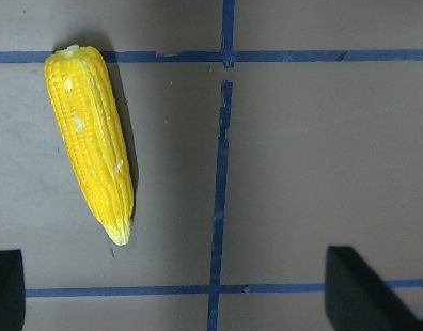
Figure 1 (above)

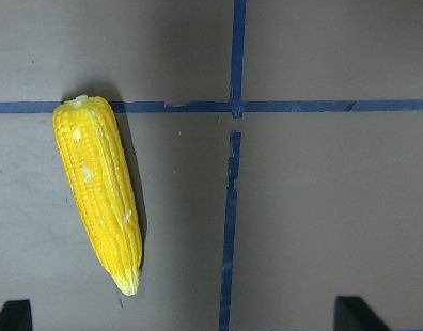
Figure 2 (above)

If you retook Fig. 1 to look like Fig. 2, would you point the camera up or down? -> Up.
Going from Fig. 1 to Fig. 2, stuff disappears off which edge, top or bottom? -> Bottom.
